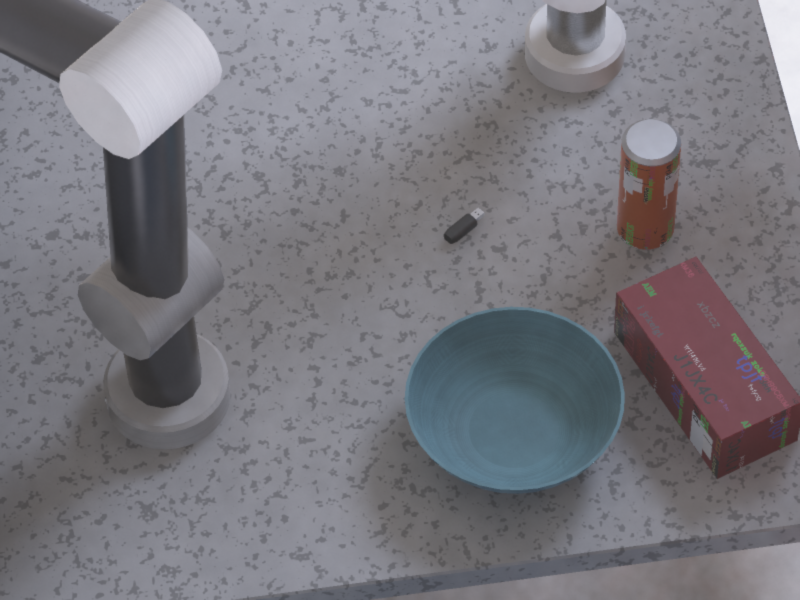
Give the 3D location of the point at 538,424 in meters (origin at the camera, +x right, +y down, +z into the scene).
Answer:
(0.122, 0.110, 2.665)

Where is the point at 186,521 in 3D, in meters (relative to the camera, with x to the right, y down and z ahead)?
(-0.185, 0.192, 2.621)

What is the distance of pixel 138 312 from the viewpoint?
250.2cm

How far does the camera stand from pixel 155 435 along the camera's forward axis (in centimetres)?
264.3

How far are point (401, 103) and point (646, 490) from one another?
0.486m

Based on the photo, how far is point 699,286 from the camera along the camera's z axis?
2675 mm

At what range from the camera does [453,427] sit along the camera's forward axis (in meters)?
2.662

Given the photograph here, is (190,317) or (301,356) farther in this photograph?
(301,356)

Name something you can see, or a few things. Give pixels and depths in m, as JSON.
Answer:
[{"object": "plug", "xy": [463, 226], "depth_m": 2.783}, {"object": "box", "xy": [707, 367], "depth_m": 2.625}]

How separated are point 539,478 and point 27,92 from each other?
658mm

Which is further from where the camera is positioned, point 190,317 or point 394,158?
point 394,158

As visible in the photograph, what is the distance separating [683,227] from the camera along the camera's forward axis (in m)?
2.792

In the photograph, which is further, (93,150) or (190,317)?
(93,150)

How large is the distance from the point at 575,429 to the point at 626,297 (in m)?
0.125

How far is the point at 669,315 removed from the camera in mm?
2658

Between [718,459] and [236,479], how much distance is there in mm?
420

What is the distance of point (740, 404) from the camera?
2.602 meters

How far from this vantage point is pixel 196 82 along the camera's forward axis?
7.509 ft
